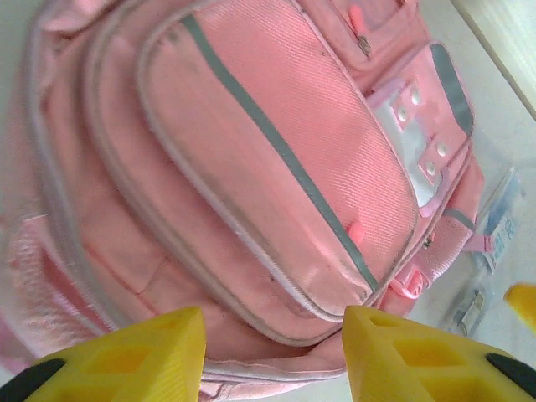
(1) What vertical jog, in the tool frame, puts the fingertips in line with the backpack near (x=260, y=162) in cm? Answer in a sentence.
Solution: In the wrist view, the vertical jog that puts the tool tip in line with the backpack near (x=260, y=162) is 0.7 cm up.
(2) Could you tell me how far to the left or right the backpack near (x=260, y=162) is from the fingers in cm? Answer in a sentence.
Solution: Measured left/right from the fingertips, the backpack near (x=260, y=162) sits 0.8 cm left.
(3) if the hand moves 8 cm straight ahead, does it still fall short of the backpack near (x=260, y=162)
Yes or no?
Solution: yes
